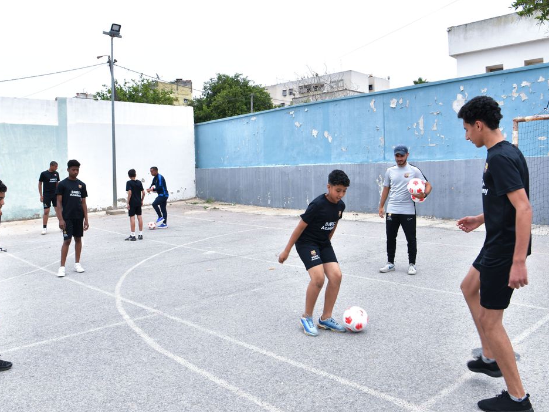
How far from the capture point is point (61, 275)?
8346mm

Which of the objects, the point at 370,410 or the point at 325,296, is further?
the point at 325,296

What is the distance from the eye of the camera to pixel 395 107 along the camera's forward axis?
51.4 ft

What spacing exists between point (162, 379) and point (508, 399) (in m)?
2.69

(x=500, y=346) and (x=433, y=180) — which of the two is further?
(x=433, y=180)

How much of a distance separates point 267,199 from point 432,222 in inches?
335

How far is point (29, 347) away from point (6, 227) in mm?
13959

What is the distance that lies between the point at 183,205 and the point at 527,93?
1552cm

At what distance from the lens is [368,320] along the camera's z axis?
5.54m

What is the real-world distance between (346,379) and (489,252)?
61.2 inches

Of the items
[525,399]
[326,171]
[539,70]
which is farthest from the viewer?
[326,171]

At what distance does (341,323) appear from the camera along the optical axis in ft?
17.6

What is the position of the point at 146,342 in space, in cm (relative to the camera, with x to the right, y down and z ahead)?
(-134, 143, 499)

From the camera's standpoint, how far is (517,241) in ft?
10.2

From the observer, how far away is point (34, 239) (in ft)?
44.6

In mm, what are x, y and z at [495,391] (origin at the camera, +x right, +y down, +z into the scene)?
(1699, 1419, 3675)

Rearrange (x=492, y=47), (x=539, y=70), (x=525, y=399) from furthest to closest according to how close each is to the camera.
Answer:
(x=492, y=47) > (x=539, y=70) > (x=525, y=399)

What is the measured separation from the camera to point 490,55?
29.8 m

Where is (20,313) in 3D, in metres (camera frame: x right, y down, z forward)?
(-3.34, 1.41, 6.26)

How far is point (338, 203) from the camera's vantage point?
5.27m

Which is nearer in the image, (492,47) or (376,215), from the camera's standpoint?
(376,215)

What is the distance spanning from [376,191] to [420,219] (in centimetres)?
207

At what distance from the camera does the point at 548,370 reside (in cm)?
400
